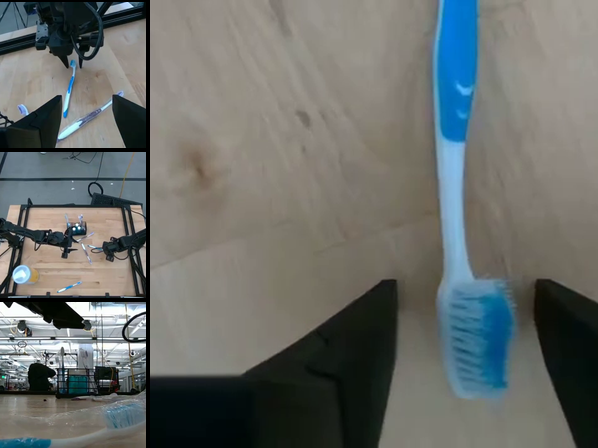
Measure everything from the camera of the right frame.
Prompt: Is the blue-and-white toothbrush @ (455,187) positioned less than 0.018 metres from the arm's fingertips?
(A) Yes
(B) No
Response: (B)

